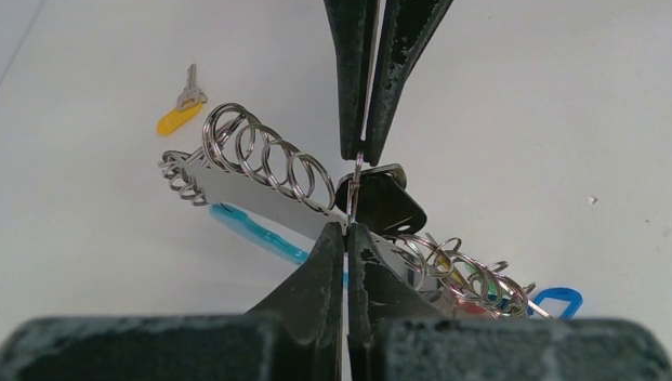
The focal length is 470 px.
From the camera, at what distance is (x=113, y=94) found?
1.507 feet

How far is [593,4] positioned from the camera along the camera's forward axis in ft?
0.990

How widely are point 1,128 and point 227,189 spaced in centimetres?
47.4

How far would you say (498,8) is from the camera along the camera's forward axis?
0.329 meters

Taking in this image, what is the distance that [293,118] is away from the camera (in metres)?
0.360

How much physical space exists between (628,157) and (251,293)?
246 mm

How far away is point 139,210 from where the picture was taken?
38.5 cm

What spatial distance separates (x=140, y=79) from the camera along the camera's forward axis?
453 millimetres

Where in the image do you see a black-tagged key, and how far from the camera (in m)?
[385,201], 0.168 m

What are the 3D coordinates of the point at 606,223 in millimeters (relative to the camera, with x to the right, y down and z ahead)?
(148, 18, 248)

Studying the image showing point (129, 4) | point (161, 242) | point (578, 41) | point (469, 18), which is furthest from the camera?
point (129, 4)

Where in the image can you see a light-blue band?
[257, 230]

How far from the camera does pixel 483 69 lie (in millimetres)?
314

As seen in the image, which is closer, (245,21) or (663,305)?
(663,305)

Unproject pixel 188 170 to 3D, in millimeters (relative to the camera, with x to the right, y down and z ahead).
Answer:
(-54, -8, 175)

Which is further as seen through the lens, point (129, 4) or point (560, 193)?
point (129, 4)

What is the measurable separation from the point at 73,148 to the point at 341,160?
11.13 inches

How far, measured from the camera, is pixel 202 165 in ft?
0.538

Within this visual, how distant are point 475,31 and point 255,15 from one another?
0.204 meters
